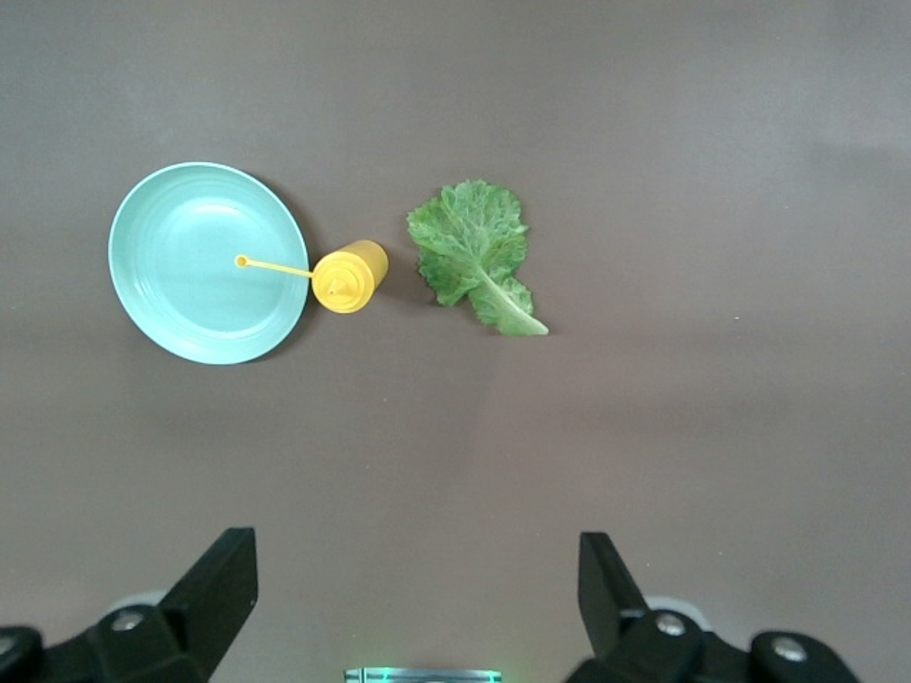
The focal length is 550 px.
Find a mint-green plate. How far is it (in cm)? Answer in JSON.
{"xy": [191, 216], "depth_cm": 54.7}
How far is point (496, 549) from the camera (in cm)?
64.1
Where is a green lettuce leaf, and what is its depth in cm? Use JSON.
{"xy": [466, 231], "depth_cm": 53.6}
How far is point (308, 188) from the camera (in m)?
0.545
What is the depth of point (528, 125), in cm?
52.9
